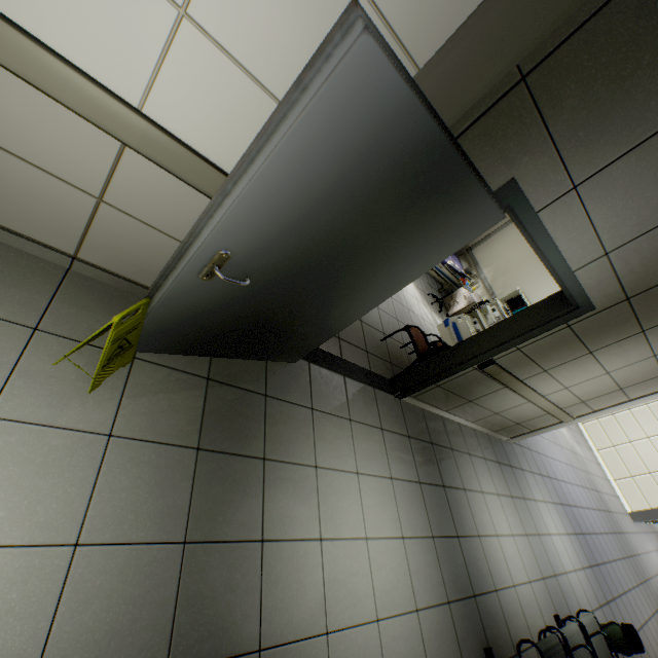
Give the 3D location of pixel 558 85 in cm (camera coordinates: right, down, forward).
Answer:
(107, -114, 154)

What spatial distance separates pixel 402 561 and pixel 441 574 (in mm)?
584

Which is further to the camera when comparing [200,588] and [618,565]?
[618,565]

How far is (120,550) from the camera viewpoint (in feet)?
5.20

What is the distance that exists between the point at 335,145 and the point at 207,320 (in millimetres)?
1260

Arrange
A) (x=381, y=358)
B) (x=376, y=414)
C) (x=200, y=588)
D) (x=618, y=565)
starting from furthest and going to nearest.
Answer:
(x=618, y=565), (x=381, y=358), (x=376, y=414), (x=200, y=588)

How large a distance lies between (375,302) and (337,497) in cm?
160

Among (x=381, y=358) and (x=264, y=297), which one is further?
(x=381, y=358)

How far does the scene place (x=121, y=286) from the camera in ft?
7.34

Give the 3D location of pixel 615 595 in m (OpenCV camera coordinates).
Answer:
(5.25, 4.89, 6.04)

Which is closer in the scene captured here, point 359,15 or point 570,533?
point 359,15

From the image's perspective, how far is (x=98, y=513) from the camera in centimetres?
159

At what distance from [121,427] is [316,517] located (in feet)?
4.87

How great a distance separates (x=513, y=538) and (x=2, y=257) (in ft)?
19.5

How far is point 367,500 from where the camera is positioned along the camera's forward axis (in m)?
2.89

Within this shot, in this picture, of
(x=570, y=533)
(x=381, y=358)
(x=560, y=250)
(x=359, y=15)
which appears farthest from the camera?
(x=570, y=533)

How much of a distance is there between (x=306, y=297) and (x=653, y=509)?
47.3 feet

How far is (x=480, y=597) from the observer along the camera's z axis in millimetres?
3305

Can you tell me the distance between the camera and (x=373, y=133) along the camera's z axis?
1.23 m

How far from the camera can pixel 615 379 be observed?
4352 millimetres

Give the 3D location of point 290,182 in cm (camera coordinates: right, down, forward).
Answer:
(-15, -58, 131)

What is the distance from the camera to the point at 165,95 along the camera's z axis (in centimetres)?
142

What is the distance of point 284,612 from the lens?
1.96 meters
